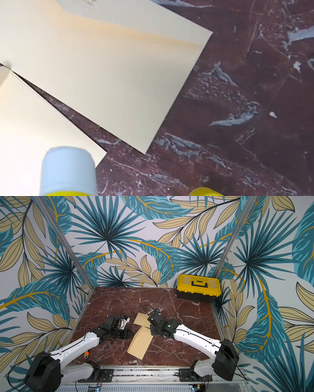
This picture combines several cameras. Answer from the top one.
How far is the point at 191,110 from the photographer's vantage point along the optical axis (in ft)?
0.81

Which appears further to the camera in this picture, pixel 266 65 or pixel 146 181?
pixel 266 65

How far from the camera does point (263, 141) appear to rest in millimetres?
253

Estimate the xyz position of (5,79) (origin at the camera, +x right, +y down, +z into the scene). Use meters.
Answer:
(-0.136, -0.017, 0.224)

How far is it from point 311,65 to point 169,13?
0.12 m

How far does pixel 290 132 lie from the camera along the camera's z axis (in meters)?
0.26

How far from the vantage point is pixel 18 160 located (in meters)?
0.22

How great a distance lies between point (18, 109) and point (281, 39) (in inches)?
8.83

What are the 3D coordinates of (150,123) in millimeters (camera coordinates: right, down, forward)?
(-7, 20, 239)

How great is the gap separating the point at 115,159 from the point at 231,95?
10.6cm

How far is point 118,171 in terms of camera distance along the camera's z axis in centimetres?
23.1

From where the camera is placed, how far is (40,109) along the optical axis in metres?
0.23

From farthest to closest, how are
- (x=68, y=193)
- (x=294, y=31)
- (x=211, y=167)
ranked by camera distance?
(x=294, y=31) → (x=211, y=167) → (x=68, y=193)

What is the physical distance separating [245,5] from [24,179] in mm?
231

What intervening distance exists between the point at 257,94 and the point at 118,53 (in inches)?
4.50

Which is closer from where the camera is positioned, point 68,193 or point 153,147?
point 68,193

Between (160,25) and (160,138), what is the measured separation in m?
0.09

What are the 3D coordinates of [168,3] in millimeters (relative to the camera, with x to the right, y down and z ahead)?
(7, -75, 258)

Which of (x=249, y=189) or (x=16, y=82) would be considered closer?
(x=16, y=82)

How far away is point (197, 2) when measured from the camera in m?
0.26

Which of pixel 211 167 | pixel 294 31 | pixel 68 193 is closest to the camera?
pixel 68 193

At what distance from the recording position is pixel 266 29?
0.27m

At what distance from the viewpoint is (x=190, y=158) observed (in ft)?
0.80
